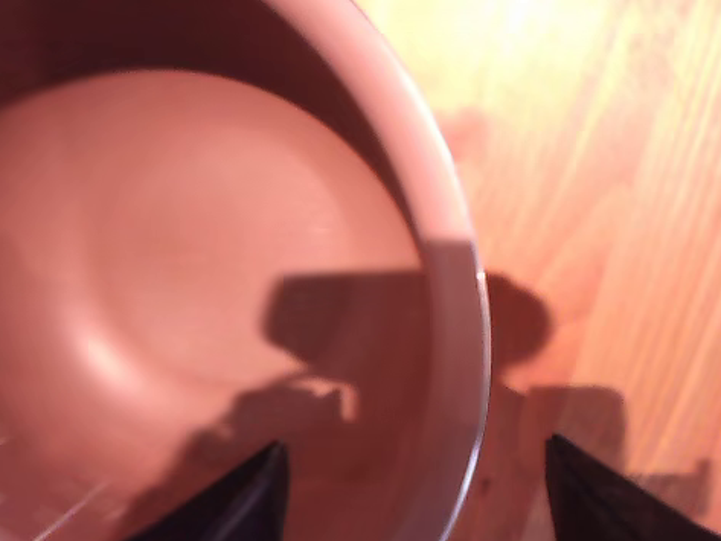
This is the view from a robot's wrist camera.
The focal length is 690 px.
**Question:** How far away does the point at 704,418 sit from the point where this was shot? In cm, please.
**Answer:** Roughly 23.4cm.

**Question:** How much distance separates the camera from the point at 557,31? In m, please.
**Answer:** Roughly 0.225m.

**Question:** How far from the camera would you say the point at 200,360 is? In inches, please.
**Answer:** Roughly 9.5in.

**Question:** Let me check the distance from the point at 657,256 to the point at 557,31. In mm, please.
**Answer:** Roughly 81mm.

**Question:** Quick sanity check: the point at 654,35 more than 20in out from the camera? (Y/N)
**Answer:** N.

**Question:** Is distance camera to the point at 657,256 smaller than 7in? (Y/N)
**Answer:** N.

